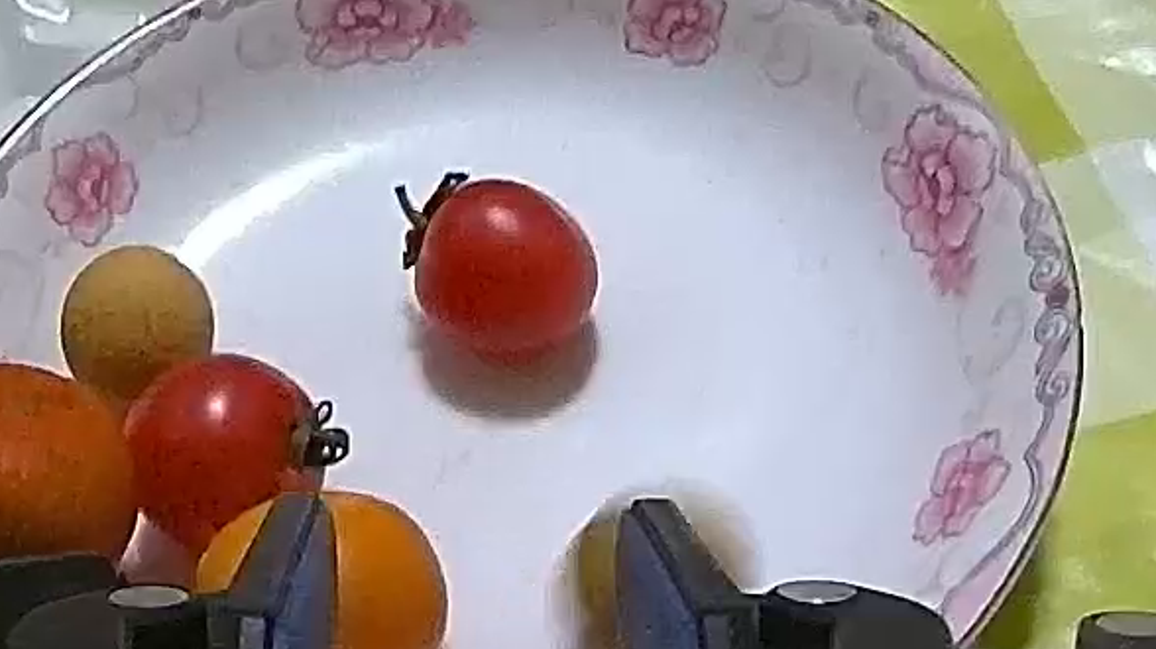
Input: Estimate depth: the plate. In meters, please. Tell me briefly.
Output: 0.228 m or so.
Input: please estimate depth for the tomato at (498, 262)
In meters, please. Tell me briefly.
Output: It's about 0.223 m away.
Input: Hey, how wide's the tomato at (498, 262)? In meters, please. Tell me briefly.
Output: 0.028 m wide.
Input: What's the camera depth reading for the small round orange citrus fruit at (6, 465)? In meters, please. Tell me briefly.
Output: Roughly 0.181 m from the viewpoint.
